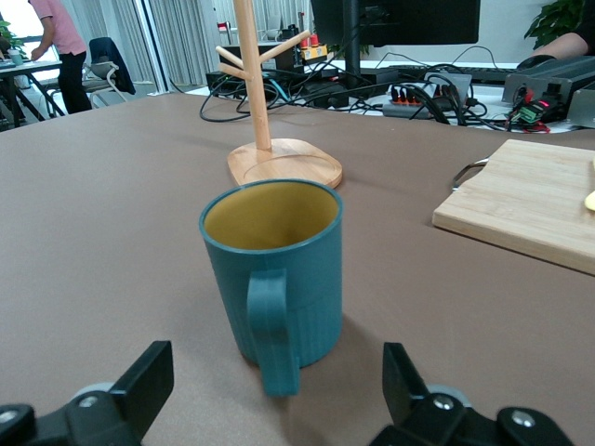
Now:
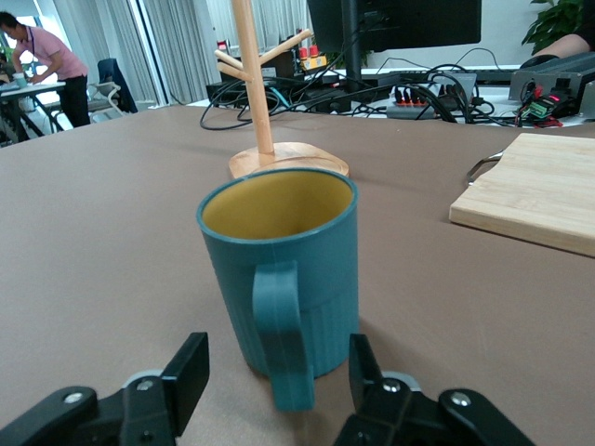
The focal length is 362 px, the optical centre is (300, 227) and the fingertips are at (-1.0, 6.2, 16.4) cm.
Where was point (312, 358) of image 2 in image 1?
[298, 350]
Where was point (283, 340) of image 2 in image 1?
[272, 336]
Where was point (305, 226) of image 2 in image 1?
[296, 233]
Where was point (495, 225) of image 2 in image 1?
[473, 231]
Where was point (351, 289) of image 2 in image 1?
[335, 291]
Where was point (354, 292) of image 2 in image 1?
[338, 293]
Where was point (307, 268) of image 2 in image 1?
[295, 275]
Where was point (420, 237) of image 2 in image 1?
[404, 239]
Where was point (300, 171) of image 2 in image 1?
[293, 182]
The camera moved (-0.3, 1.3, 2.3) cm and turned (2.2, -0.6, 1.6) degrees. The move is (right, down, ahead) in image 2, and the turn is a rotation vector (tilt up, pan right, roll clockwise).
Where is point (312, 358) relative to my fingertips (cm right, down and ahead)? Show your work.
Same point in image 1: (298, 350)
Lens distortion: small
Corrected for the turn = (298, 350) rotated by (-2.2, 0.6, -1.6) degrees = (305, 366)
Disparity in y = 366 − 358 = 8 px, too small to triangulate
Depth ≈ 19.0 cm
Right of the camera = (x − centre x) × depth ÷ focal length = (312 − 300) × 19.0 ÷ 362 = 0.6 cm
Down from the camera = (y − centre y) × depth ÷ focal length = (358 − 227) × 19.0 ÷ 362 = 6.9 cm
Offset = (right, down, depth) − fingertips = (0.6, 6.9, 19.0) − (-1.0, 6.2, 16.4) = (1.6, 0.7, 2.6) cm
Between the fingers? no
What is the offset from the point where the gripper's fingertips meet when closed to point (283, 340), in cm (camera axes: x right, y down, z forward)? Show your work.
Same point in image 1: (272, 336)
Lens distortion: small
Corrected for the turn = (272, 336) rotated by (-2.2, 0.6, -1.6) degrees = (279, 352)
Disparity in y = 352 − 340 = 12 px
Pixels from centre = 352 − 227 = 125 px
Depth = (focal length × move down − pixels from centre × move ahead) ÷ disparity = (362 × 1.3 − 125 × 2.3) ÷ 12 = (470.6 − 287.5) ÷ 12 = 183.1 ÷ 12 = 15.3 cm
Right of the camera = (x − centre x) × depth ÷ focal length = (283 − 300) × 15.3 ÷ 362 = -0.7 cm
Down from the camera = (y − centre y) × depth ÷ focal length = (340 − 227) × 15.3 ÷ 362 = 4.8 cm
Offset = (right, down, depth) − fingertips = (-0.7, 4.8, 15.3) − (-1.0, 6.2, 16.4) = (0.3, -1.4, -1.1) cm
Between the fingers? maybe
